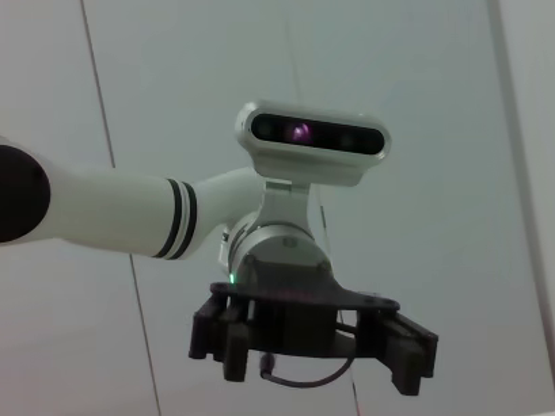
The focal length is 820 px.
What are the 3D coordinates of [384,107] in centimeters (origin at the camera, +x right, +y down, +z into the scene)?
(18.2, -17.1, 138.2)

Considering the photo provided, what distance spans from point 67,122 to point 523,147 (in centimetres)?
77.9

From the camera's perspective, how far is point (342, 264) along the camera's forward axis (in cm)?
142.5

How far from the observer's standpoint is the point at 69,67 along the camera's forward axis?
4.717ft

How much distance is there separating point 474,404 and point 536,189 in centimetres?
39.9

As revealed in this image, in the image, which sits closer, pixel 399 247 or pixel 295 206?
pixel 295 206

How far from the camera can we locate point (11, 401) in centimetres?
155.8

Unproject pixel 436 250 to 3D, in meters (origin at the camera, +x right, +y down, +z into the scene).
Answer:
(0.272, 0.072, 1.398)

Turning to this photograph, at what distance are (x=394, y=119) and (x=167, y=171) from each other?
40.3 centimetres

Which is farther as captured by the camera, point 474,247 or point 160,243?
point 474,247

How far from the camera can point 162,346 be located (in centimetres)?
151.3

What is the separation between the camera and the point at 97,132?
1.447 m

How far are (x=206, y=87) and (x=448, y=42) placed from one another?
418 millimetres

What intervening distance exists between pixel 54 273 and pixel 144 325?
0.613 feet

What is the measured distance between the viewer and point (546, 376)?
4.570 ft

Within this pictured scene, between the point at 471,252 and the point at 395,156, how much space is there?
0.209 metres

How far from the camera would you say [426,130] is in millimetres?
1375

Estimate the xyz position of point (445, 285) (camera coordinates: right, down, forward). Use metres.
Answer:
(0.289, 0.133, 1.405)

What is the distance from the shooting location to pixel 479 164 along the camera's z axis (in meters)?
1.365

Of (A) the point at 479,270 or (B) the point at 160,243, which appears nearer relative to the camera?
(B) the point at 160,243

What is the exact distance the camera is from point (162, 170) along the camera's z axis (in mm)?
1443
